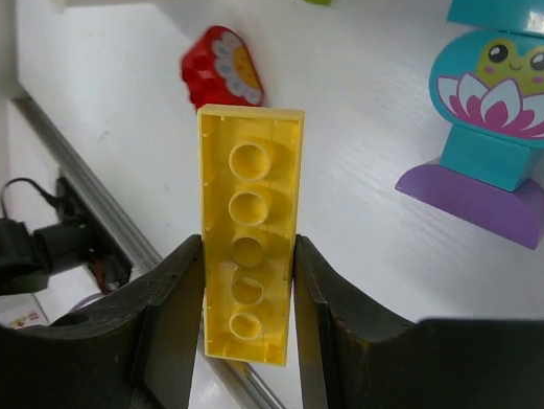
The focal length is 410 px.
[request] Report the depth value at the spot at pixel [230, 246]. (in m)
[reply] 0.136 m
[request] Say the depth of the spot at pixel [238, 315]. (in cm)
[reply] 14.4 cm
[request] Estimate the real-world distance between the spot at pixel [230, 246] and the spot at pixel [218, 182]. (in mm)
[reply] 22 mm
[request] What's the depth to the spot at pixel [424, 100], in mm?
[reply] 210 mm
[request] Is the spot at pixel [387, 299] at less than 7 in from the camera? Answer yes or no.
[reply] no
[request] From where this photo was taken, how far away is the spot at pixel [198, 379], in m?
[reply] 0.435 m
